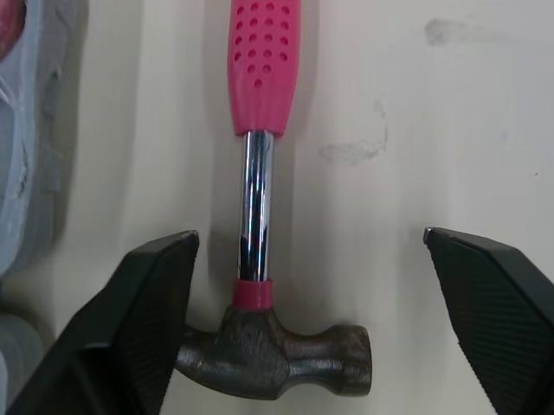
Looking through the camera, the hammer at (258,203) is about 101 mm away.
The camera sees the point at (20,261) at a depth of 96 mm.
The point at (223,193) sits 112 mm from the camera.
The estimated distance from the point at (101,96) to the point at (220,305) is 81 mm.
